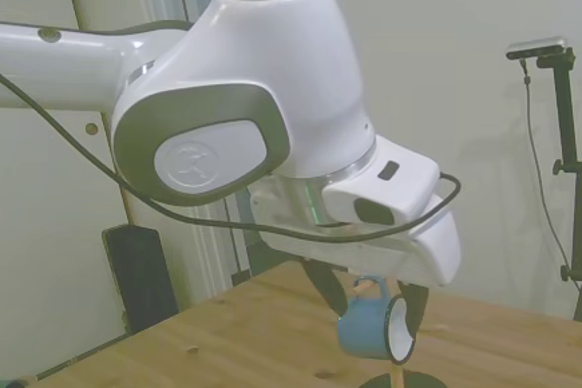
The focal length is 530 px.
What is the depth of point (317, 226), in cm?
47.4
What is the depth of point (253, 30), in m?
0.326
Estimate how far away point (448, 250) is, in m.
0.427
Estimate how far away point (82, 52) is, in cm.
39.7
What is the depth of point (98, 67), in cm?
40.6
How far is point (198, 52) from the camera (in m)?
0.331
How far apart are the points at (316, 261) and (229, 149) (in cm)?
20.9
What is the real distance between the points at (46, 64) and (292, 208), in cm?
20.9
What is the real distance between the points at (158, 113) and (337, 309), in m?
0.310
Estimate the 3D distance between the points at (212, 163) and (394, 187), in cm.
13.2
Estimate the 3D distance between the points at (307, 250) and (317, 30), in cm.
23.0
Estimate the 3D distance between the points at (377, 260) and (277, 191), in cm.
10.8
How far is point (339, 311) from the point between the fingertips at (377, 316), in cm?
4.2
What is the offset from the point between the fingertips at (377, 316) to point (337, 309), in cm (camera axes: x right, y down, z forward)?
-4.3, -0.6, 0.7
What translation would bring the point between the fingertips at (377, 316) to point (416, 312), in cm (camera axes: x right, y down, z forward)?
3.7, -1.4, -4.8
